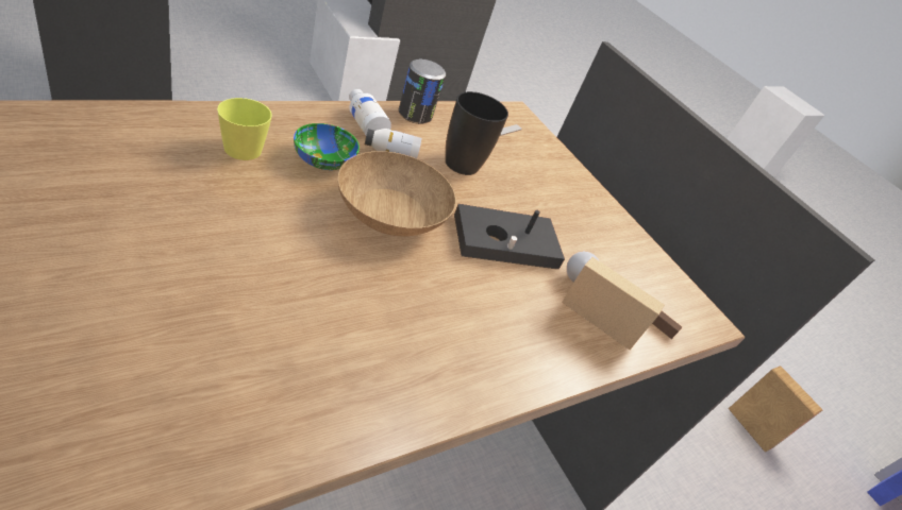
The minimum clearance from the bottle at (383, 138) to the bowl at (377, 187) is 2.4 inches.
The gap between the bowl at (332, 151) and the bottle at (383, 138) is 1.2 inches.
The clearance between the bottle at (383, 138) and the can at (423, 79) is 4.2 inches.
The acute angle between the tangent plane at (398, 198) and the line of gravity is 89°.
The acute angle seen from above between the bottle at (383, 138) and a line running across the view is 2°.
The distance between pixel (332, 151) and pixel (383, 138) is 3.7 inches.
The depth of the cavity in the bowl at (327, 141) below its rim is 1.4 inches.
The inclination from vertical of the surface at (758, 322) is 0°.
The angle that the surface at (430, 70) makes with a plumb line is 89°.
